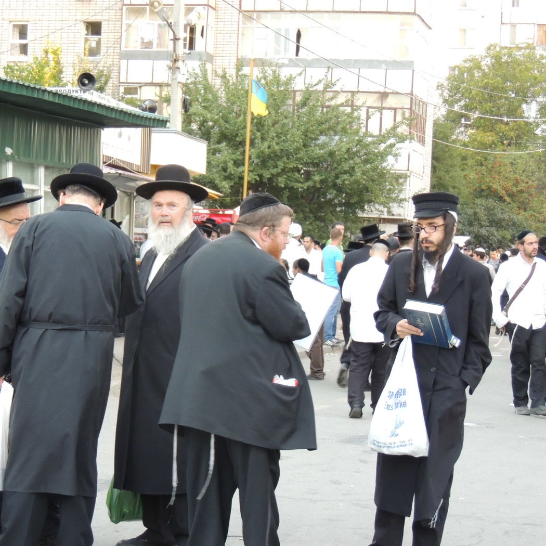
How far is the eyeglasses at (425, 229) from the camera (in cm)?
847.3
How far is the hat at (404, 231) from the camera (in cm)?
2050.0
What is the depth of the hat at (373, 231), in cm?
2060.0
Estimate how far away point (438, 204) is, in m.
8.590
